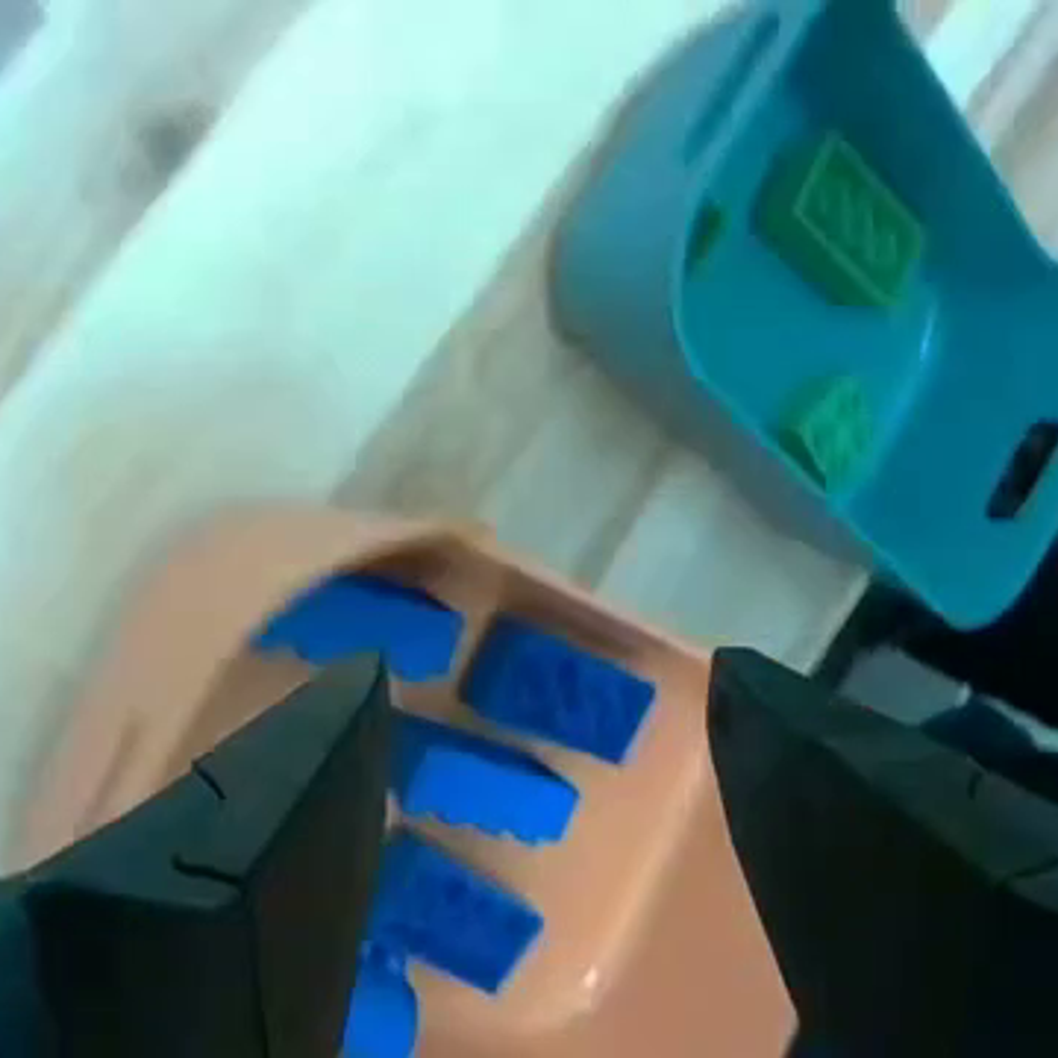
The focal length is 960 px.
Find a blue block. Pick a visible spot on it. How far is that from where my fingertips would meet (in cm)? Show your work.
Where the fingertips would meet: at (546, 705), depth ≈ 11.0 cm
Blue block: at (545, 689), depth ≈ 31.0 cm
Ahead = object depth - fingertip depth = 31.0 - 11.0 = 20.0 cm
Right of the fingertips ≈ 1.8 cm
Down from the fingertips ≈ 3.0 cm
Total distance = sqrt(ahead^2 + right^2 + down^2) = sqrt(20.0^2 + 1.8^2 + 3.0^2) = 20.3 cm
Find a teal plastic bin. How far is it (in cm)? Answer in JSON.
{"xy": [812, 289], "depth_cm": 35.2}
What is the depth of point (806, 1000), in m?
0.083
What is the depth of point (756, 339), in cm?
34.5
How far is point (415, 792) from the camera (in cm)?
27.9
